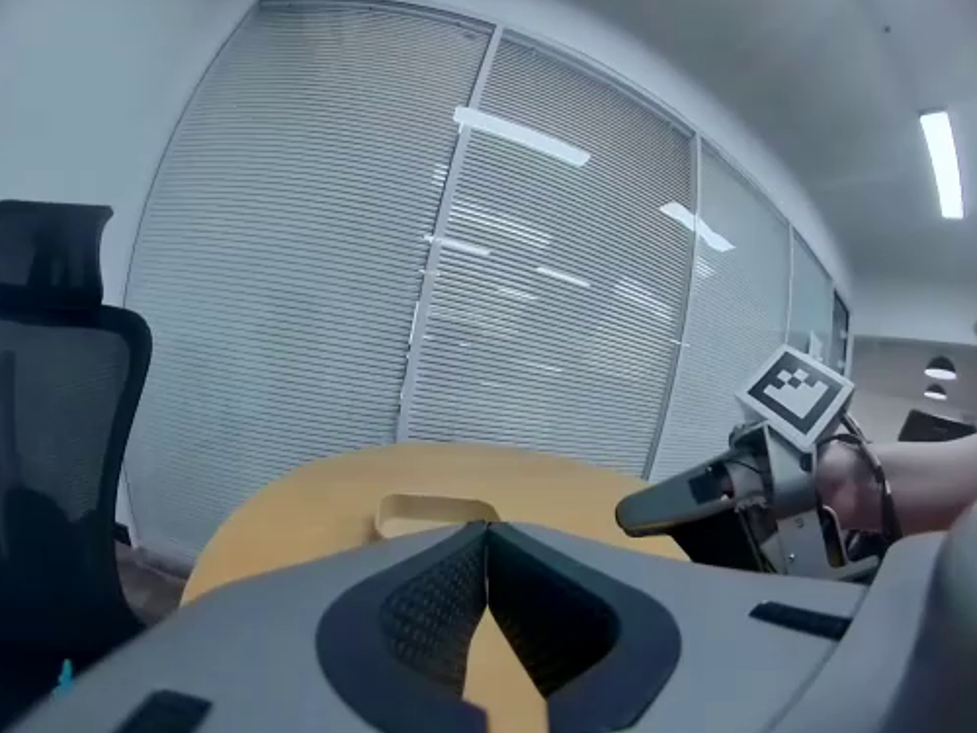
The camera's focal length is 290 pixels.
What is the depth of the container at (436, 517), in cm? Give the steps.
Physical size ≈ 17.6 cm
Opposite edges: (376, 517), (484, 501)
Size in the image = sqrt((484 - 376)^2 + (517 - 501)^2) = 109 px
Distance = focal length * physical size / size in the image = 290 * 17.6 / 109 = 46.8 cm
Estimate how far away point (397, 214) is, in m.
0.899
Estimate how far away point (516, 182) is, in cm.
99.3
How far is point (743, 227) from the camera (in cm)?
139.6
